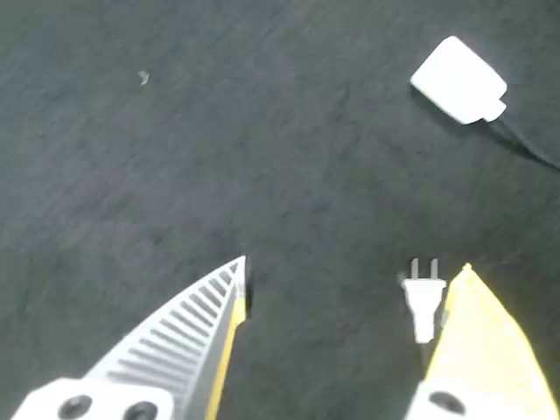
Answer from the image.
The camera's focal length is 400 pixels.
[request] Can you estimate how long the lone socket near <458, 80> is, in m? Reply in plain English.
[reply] The real-world length of the lone socket near <458, 80> comes to approximately 0.059 meters.
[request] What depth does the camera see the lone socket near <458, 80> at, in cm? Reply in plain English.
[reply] The range from the camera to the lone socket near <458, 80> is 24.7 centimeters.
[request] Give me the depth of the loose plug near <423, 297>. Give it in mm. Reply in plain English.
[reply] From where the picture was taken, the loose plug near <423, 297> is about 263 millimeters away.
